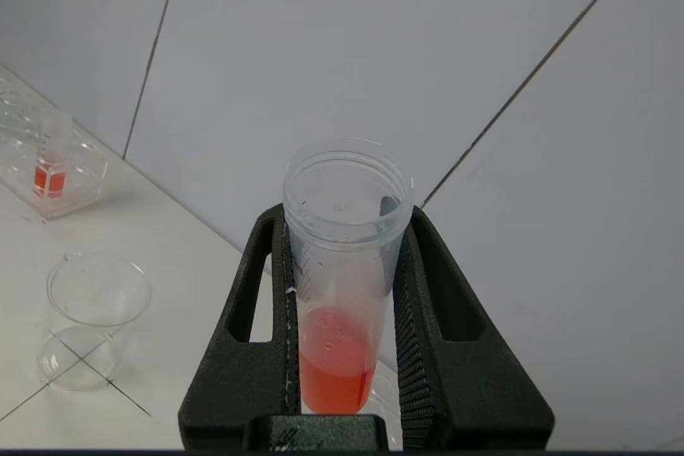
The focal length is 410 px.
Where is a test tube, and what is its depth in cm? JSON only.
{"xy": [57, 122], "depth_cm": 43.3}
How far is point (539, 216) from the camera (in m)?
0.43
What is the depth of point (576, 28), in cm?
36.0
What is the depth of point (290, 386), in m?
0.08
